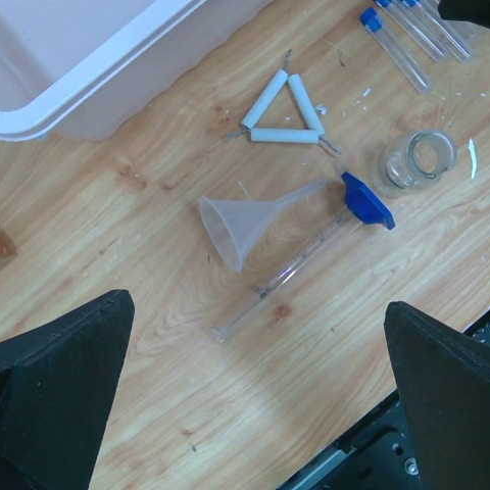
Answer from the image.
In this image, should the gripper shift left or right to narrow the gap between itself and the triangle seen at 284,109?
right
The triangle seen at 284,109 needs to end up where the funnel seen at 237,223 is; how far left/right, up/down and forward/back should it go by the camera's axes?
left: 3.7 centimetres, down: 9.7 centimetres, back: 3.4 centimetres
